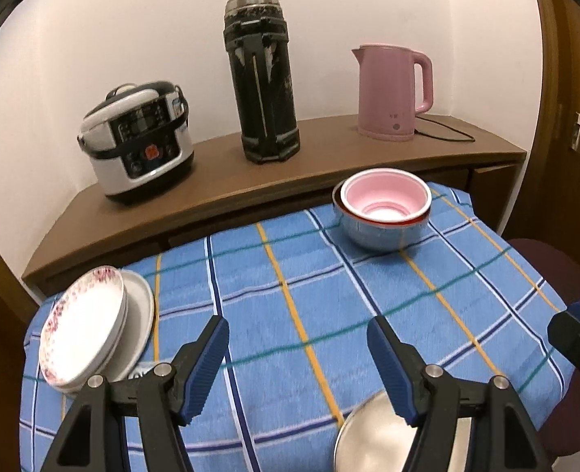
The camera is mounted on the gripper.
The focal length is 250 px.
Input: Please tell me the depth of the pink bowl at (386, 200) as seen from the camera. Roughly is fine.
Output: 343 mm
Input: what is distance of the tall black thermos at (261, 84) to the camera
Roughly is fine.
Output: 341 mm
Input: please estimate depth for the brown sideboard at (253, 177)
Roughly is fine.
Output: 403 mm
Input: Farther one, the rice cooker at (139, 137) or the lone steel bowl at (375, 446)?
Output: The rice cooker
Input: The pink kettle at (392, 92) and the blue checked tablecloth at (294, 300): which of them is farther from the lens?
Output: The pink kettle
